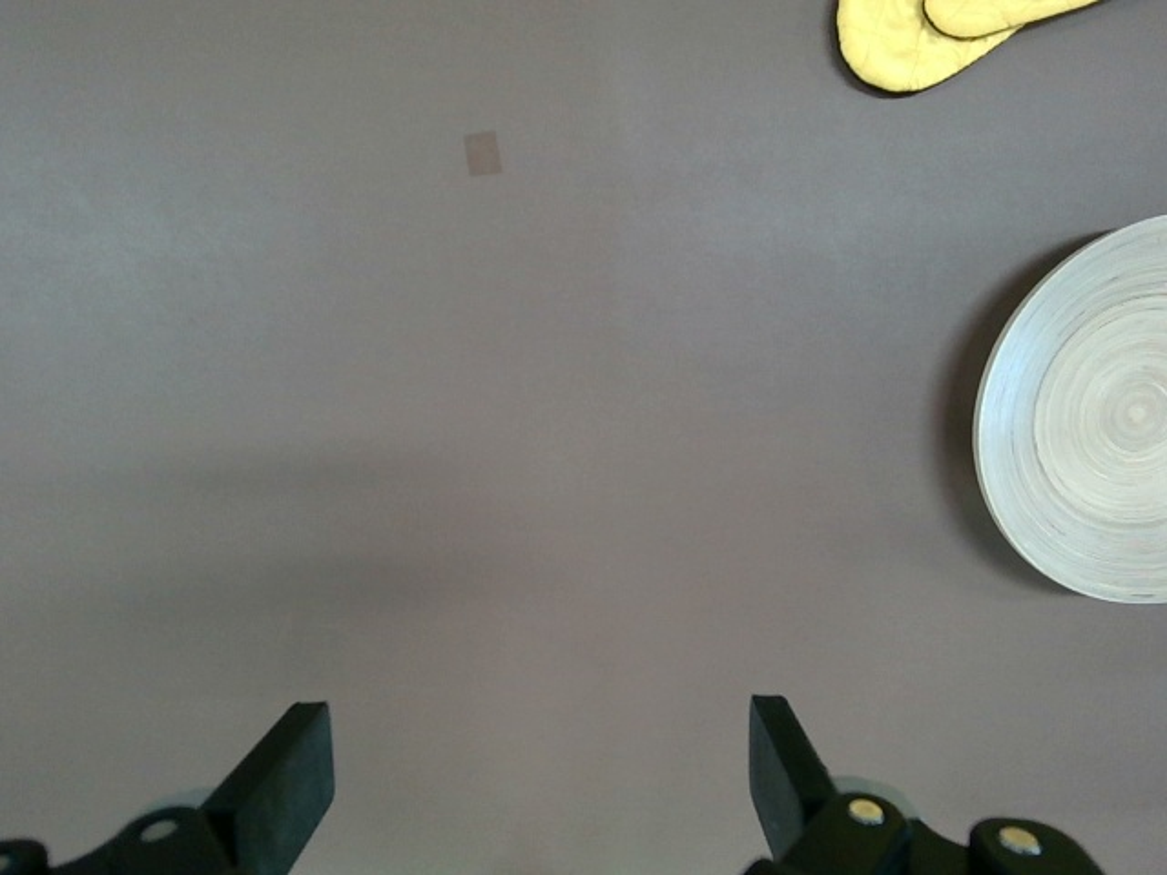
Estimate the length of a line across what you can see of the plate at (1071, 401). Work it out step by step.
True size ≈ 25.0 cm
Edges: (1070, 259), (1070, 587)
Size in pixels = 587 - 259 = 328 px
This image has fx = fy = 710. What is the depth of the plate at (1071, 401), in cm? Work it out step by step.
Depth = focal length × true size / size in pixels = 710 × 25.0 / 328 = 54.1 cm
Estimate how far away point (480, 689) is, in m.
0.586
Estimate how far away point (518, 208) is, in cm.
51.7
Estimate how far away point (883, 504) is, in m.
0.569
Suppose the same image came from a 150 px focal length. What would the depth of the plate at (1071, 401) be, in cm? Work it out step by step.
Depth = focal length × true size / size in pixels = 150 × 25.0 / 328 = 11.4 cm
